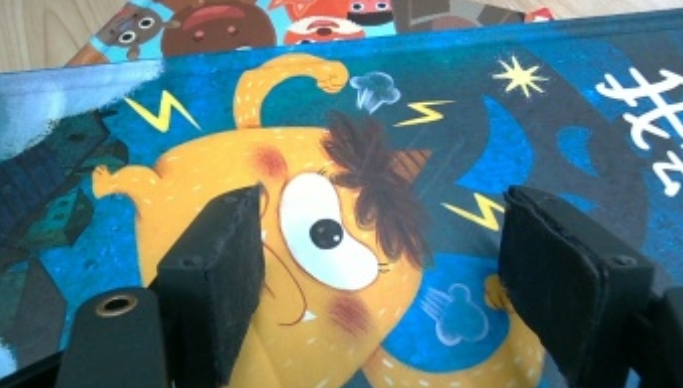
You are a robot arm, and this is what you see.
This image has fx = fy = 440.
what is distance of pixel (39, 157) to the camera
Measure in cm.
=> About 12.6 cm from the camera.
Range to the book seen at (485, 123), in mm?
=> 130 mm or so.
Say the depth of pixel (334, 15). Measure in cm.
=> It's 16.9 cm away.
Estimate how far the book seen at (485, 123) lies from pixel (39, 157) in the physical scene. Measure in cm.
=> They're about 13.1 cm apart.
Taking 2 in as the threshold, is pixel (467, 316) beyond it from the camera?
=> Yes
